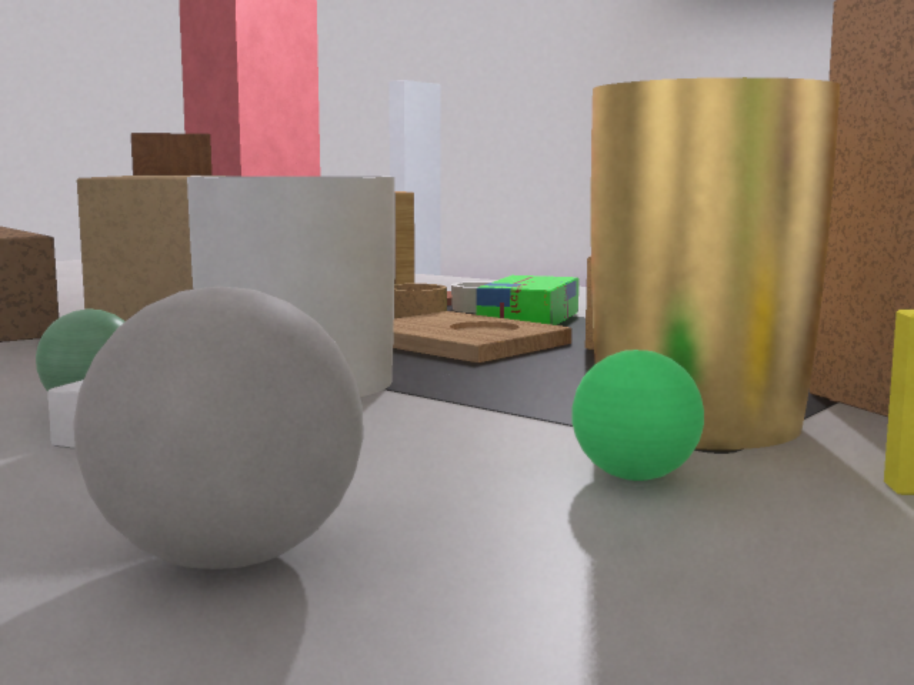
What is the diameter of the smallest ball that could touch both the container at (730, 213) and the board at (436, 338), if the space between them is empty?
4.1 in

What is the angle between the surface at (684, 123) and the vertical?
0°

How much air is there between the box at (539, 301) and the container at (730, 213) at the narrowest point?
7.2 in

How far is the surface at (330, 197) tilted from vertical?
0°

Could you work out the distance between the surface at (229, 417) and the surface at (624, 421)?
4.9 in

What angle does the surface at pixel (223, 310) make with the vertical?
66°

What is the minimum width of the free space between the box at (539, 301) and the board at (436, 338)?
0.4 in

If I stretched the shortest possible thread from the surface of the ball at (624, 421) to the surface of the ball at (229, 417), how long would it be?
3.0 in

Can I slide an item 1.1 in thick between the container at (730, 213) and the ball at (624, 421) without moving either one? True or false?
false

